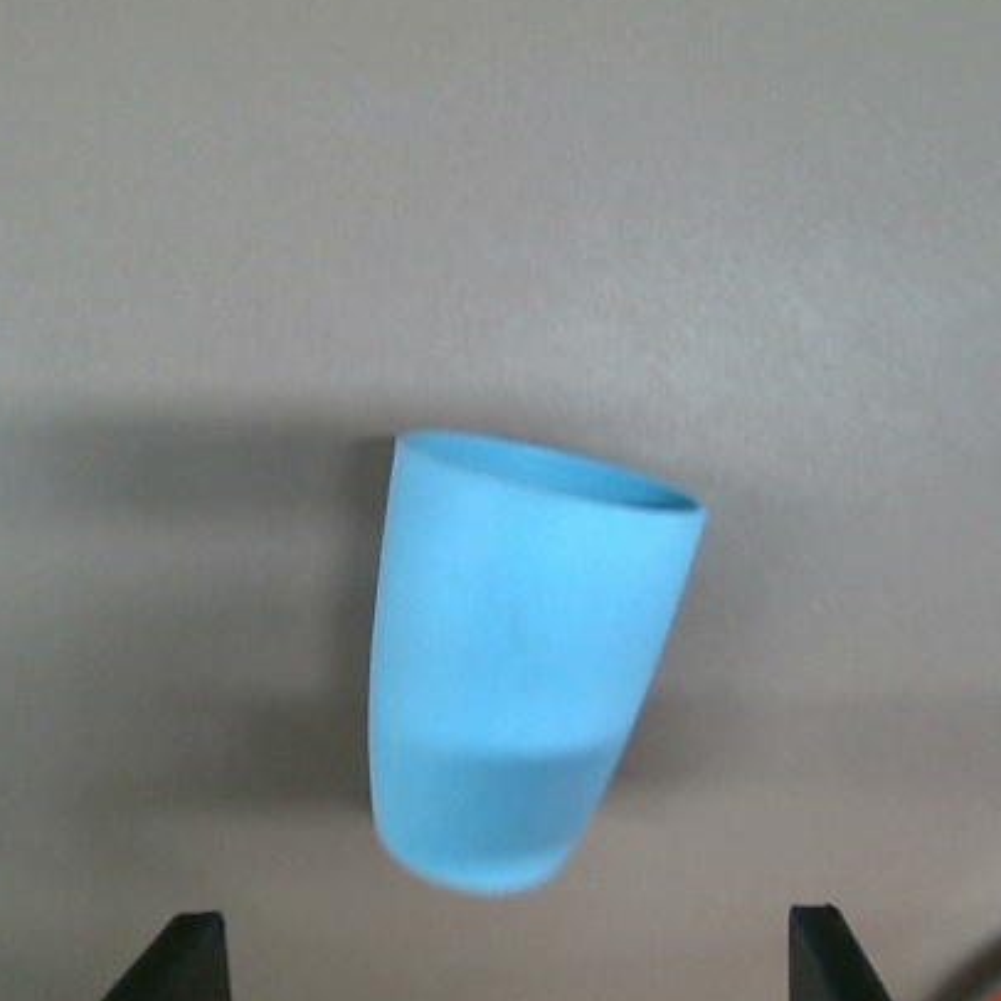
Prompt: Looking at the cup, how wide is it?
Response: approximately 6.8 centimeters

Prompt: How far does the cup extend at its longest?
Response: approximately 11.7 centimeters

